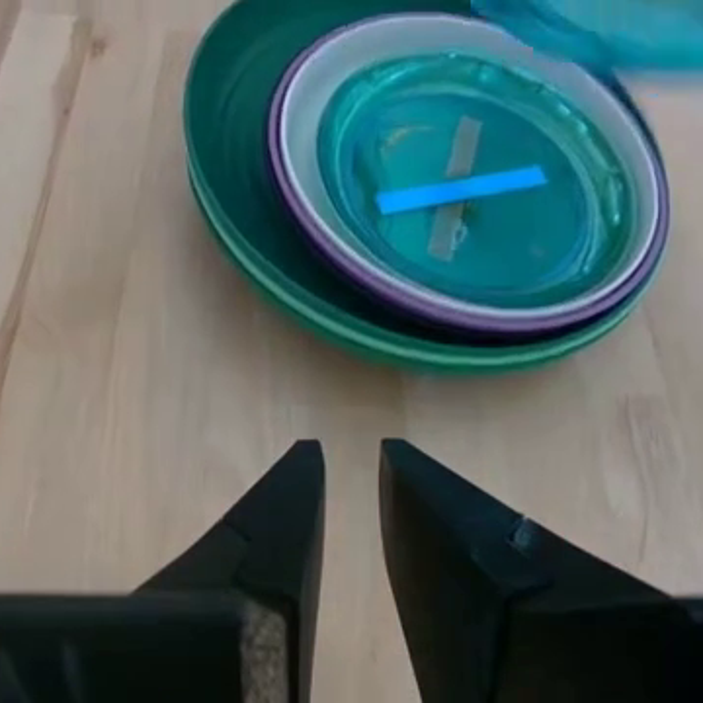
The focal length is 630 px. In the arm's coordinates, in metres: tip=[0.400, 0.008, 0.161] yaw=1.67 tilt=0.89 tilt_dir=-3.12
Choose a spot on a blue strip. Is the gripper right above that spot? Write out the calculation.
Blue strip: at (459, 188)
Spot straight below the gripper: (273, 611)
Offset right in the image ~ 0.085 m
Offset up in the image ~ 0.188 m
Image right, in the arm's axes = (cos(yaw), sin(yaw)) = (cos(1.67), sin(1.67)) = (-0.099, 0.995)
Image up, in the arm's axes = (-sin(yaw), cos(yaw)) = (-0.995, -0.099)
Move = offset right * image right + offset up * image up = 0.085 * (-0.099, 0.995) + 0.188 * (-0.995, -0.099) = (-0.195, 0.066) m
New position = tip + move = (0.400, 0.008) + (-0.195, 0.066) = (0.205, 0.074) m
Distance to move = sqrt((-0.195)**2 + 0.066**2) = 0.206 m
Lined up (within 0.02 m)? 0.206 >= 0.02, so no
